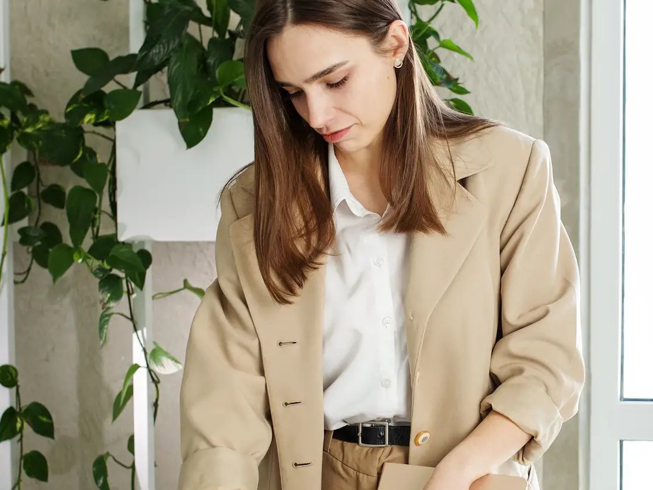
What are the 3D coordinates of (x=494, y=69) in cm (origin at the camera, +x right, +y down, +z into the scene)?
(38, -40, 280)

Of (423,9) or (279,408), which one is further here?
(423,9)

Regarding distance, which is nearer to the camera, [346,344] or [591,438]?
[346,344]

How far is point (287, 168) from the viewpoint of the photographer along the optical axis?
1.68m

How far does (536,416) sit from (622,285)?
4.52 ft

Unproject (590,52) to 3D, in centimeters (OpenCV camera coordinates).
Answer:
(62, -45, 285)

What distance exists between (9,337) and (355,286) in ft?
4.99

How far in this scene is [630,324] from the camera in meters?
2.85

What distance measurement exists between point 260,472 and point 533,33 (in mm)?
1436

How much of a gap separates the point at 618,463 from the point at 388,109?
1.48m

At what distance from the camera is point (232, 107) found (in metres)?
2.75

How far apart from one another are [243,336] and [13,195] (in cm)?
147

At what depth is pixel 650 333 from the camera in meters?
2.82

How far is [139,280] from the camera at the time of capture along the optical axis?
107 inches

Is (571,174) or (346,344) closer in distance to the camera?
(346,344)

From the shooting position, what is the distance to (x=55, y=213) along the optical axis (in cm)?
311

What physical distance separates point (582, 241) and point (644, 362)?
1.11 ft

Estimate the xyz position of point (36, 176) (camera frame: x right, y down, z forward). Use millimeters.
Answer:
(-690, -158, 3057)

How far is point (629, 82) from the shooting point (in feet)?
9.41

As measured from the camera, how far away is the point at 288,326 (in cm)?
165

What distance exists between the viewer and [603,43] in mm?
2839
